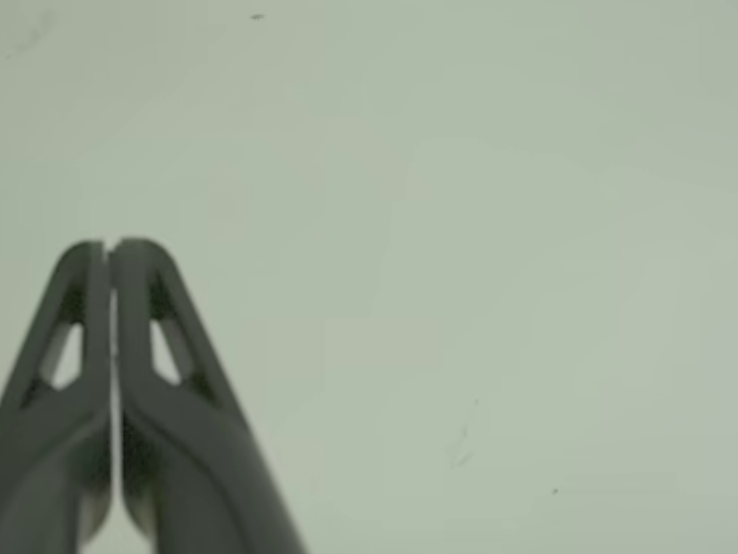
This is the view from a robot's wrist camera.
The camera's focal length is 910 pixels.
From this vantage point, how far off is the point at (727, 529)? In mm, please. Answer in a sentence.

The point at (727, 529) lies at roughly 877 millimeters from the camera.

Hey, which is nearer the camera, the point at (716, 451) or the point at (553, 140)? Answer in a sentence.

Between the point at (716, 451) and the point at (553, 140), the one that comes first in depth is the point at (553, 140).

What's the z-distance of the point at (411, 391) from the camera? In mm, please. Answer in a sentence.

The estimated depth of the point at (411, 391) from the camera is 766 millimeters.

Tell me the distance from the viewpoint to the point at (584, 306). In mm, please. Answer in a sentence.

From where the picture was taken, the point at (584, 306) is about 739 millimeters away.

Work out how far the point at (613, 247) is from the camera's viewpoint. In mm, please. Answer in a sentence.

Measured from the camera, the point at (613, 247) is 713 millimeters away.

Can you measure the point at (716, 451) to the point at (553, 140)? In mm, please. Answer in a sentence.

The distance of the point at (716, 451) from the point at (553, 140) is about 309 millimeters.

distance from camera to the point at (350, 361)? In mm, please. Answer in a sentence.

The distance from the camera to the point at (350, 361) comes out to 744 millimeters.

